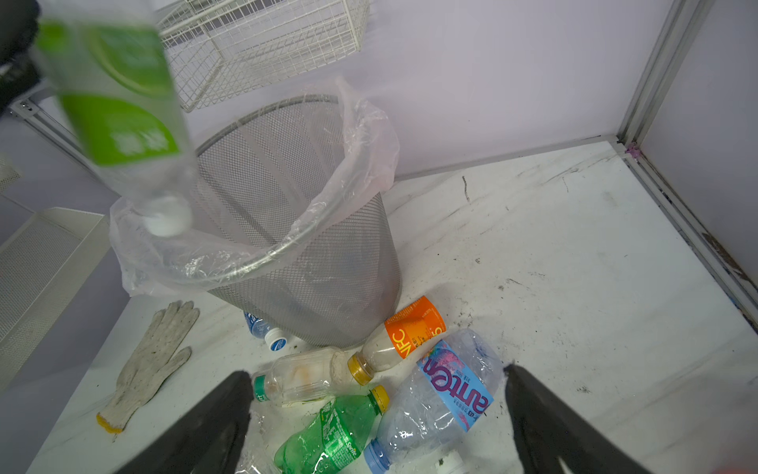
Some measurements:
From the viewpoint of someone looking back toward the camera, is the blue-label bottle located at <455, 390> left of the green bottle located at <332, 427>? yes
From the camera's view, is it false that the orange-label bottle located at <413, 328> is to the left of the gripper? yes
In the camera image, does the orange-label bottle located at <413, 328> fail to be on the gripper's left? yes
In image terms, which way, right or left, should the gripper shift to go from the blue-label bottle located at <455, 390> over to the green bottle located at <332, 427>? left
